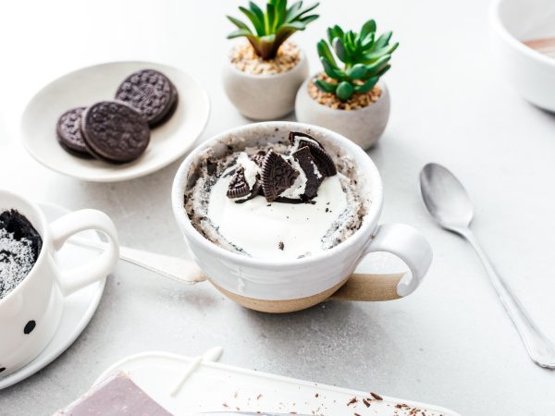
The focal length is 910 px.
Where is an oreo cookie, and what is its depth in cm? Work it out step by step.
Location: (115, 131)
Edge pixels: (82, 116), (146, 147)
Apparent size = √((146 − 82)² + (147 − 116)²) = 71 px
Physical size ≈ 4.5 cm
Depth = focal length × physical size ÷ apparent size = 910 × 4.5 ÷ 71 = 57.7 cm
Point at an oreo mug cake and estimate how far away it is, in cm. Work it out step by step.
Location: (289, 215)
Edge pixels: (174, 182), (429, 258)
Apparent size = √((429 − 174)² + (258 − 182)²) = 266 px
Physical size ≈ 14.1 cm
Depth = focal length × physical size ÷ apparent size = 910 × 14.1 ÷ 266 = 48.2 cm
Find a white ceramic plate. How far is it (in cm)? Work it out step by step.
Location: (104, 90)
Edge pixels: (21, 127), (208, 114)
Apparent size = √((208 − 21)² + (127 − 114)²) = 187 px
Physical size ≈ 12.5 cm
Depth = focal length × physical size ÷ apparent size = 910 × 12.5 ÷ 187 = 60.8 cm
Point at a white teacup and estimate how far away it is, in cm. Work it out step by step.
Location: (307, 269)
Edge pixels: (174, 214), (431, 260)
Apparent size = √((431 − 174)² + (260 − 214)²) = 261 px
Physical size ≈ 13.4 cm
Depth = focal length × physical size ÷ apparent size = 910 × 13.4 ÷ 261 = 46.7 cm
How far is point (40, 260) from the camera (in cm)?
46.1
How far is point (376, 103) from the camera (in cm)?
58.0
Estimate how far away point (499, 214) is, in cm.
55.6
